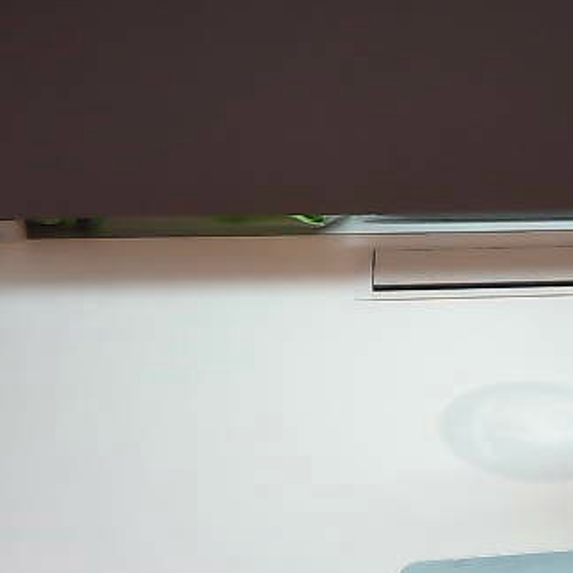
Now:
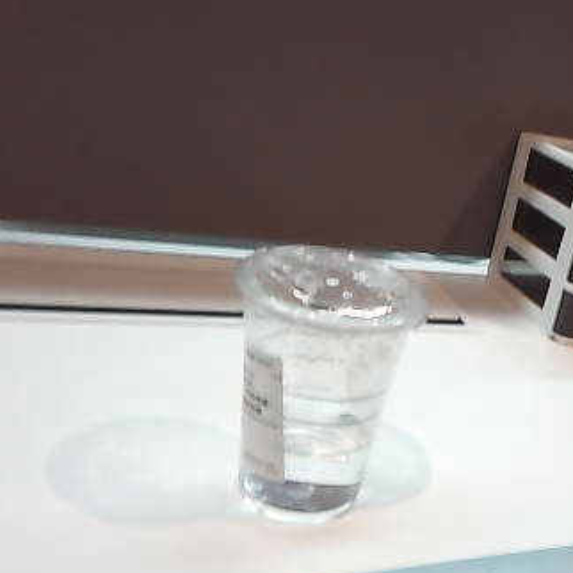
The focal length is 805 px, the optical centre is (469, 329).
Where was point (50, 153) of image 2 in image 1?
[417, 149]
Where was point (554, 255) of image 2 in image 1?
out of view
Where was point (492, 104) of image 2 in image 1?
out of view
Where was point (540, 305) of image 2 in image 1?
out of view
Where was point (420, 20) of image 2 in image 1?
out of view
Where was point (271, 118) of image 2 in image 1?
out of view
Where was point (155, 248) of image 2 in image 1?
[508, 226]
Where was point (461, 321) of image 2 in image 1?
out of view
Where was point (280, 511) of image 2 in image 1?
out of view
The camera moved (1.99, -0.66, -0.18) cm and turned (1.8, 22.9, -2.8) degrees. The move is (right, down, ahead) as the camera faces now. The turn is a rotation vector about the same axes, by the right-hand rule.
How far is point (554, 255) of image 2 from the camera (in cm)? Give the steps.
Match in image 1: out of view, so can't triangulate
Depth ≈ 74.1 cm
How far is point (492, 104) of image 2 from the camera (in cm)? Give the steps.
Match in image 1: out of view, so can't triangulate
Depth ≈ 78.2 cm
